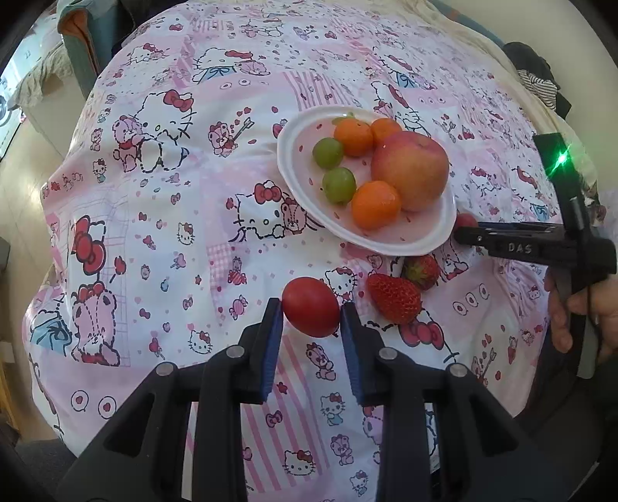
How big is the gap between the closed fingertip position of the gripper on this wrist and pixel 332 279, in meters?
0.052

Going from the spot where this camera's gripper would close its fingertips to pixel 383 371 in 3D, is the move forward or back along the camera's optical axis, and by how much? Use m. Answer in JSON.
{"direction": "back", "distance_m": 0.063}

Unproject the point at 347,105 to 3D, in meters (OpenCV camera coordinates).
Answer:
(0.045, -0.176, 0.255)

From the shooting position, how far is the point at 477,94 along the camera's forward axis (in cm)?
40.3

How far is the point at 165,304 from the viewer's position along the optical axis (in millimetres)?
148

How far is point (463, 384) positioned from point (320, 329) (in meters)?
0.079

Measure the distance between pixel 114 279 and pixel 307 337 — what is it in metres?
0.148

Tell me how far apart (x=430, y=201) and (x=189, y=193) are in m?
0.216

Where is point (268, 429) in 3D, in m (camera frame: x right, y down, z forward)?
(-0.025, 0.107, 0.108)

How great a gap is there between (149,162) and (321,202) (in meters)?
0.171

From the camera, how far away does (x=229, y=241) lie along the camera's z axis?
0.574ft

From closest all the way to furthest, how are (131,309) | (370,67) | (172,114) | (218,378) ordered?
(218,378) < (131,309) < (172,114) < (370,67)

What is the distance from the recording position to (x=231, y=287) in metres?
0.168

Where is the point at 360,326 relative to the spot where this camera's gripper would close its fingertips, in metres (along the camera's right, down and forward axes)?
(0.021, -0.002, -0.036)

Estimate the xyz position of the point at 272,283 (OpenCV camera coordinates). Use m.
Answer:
(-0.028, 0.027, 0.176)

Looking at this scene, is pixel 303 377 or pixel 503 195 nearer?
pixel 303 377

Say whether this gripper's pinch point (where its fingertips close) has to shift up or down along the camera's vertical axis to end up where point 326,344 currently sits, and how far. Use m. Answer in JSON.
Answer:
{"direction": "down", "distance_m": 0.030}

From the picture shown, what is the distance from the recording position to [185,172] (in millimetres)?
190

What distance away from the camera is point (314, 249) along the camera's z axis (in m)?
0.196

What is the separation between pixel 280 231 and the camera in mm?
195

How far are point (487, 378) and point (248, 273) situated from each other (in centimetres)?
25.2

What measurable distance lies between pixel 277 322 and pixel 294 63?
366mm

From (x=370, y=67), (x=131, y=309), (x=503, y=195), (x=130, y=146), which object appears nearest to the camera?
(x=131, y=309)

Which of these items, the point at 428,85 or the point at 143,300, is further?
the point at 428,85

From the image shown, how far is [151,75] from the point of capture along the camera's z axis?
0.201m

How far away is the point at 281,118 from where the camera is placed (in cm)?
22.9

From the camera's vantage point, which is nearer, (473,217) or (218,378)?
(218,378)
